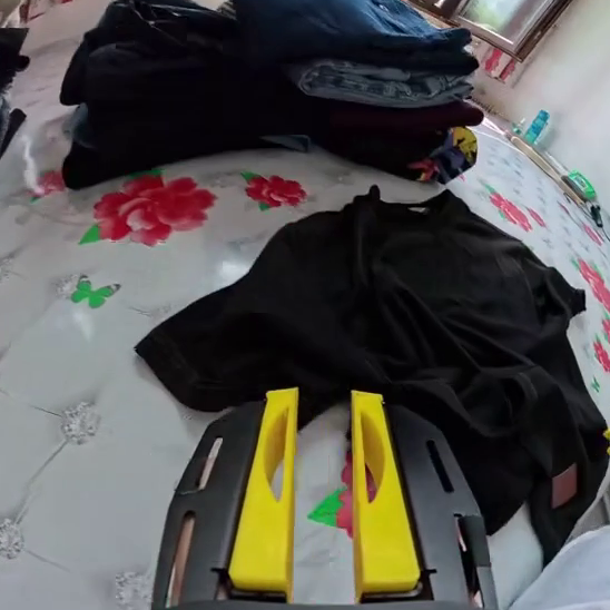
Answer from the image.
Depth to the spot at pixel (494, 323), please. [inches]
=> 13.2
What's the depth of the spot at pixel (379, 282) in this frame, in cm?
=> 30.9
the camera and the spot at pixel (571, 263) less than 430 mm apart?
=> No
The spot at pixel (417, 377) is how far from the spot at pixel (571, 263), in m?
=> 0.720
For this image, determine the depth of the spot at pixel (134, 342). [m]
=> 0.245
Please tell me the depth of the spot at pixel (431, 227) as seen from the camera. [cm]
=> 42.9
